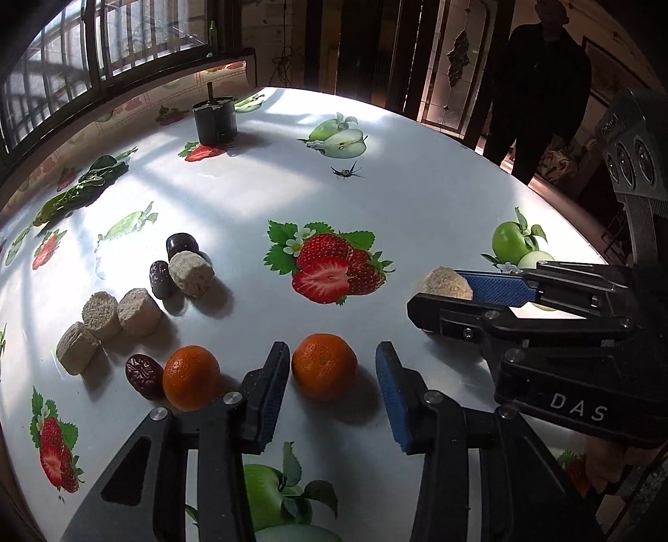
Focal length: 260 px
**For someone standing opposite the camera and facing it, is the small red fruit @ 321,281 to their right or left of the pale round chunk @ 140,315?**
left

**In a copy of this image mirrored left-to-right, is the pale round chunk to the left or right of the small red fruit @ 321,281?**
right

**Which direction should the small red fruit @ 321,281 be pushed, toward the camera or away from the camera, so it ends up the same distance from the lens as the dark date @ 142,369?**
toward the camera

**Suppose a camera move to centre the dark date is too large. Which side of centre will the dark date end up on, right or left?**
right

